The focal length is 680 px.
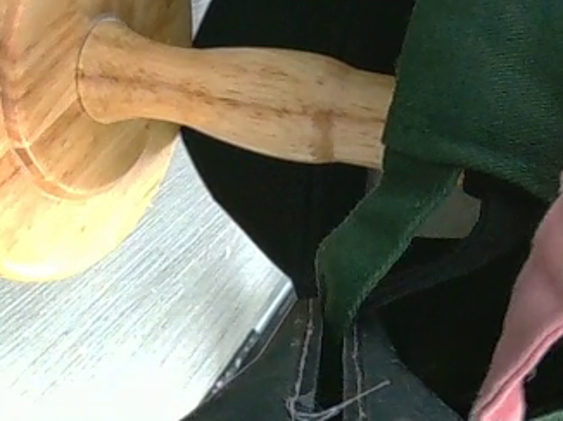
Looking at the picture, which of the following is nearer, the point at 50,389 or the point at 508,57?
the point at 508,57

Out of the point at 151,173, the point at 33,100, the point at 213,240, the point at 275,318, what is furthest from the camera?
the point at 275,318

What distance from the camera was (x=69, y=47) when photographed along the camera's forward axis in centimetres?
21.9

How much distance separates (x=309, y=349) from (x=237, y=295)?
15.19 inches

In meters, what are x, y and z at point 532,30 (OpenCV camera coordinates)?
(0.048, -0.035, 0.127)

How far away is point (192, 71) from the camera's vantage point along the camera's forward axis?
21.6 centimetres

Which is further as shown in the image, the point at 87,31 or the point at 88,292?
the point at 88,292

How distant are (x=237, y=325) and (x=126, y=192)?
0.830 feet

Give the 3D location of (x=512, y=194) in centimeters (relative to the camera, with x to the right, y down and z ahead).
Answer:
(4.5, -0.3, 12.8)

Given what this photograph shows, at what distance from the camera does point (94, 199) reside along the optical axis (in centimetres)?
25.3

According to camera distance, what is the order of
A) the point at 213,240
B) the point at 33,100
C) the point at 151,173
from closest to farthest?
the point at 33,100
the point at 151,173
the point at 213,240

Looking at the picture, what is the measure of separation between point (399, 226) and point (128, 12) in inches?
6.16

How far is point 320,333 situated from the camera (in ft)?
0.414

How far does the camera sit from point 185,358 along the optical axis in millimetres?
428

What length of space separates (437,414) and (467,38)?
7.6cm

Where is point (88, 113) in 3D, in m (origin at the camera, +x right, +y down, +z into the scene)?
(-0.064, -0.032, 0.233)

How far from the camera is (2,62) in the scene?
197 mm

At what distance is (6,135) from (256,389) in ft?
0.470

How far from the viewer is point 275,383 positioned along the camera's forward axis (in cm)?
9.7

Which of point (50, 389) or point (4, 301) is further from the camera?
point (50, 389)

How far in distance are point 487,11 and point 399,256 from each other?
0.164 ft

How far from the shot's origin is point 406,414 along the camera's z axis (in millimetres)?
84

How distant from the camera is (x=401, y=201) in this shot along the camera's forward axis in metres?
0.130
